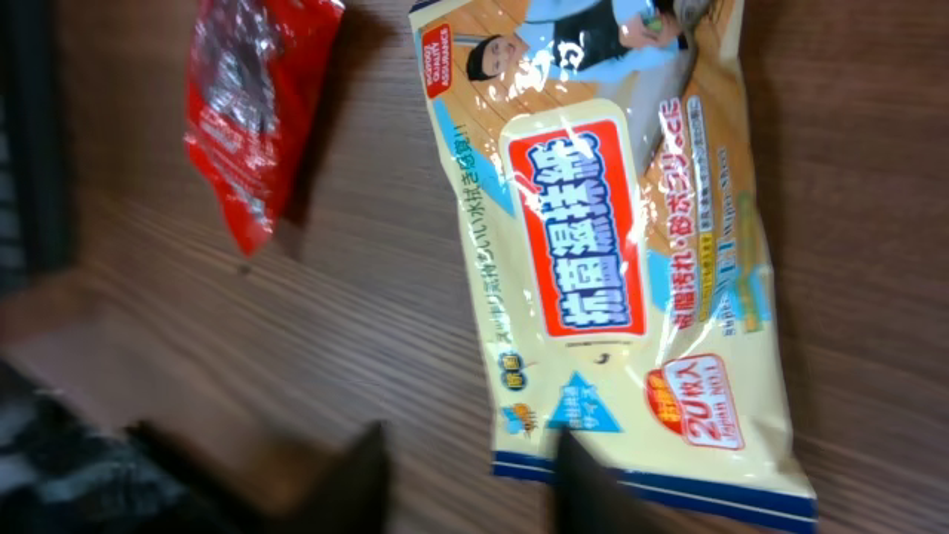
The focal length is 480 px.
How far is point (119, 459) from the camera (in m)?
0.455
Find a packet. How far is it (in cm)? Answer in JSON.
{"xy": [584, 89], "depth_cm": 16.7}
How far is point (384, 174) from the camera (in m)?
0.269
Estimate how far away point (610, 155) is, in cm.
16.8
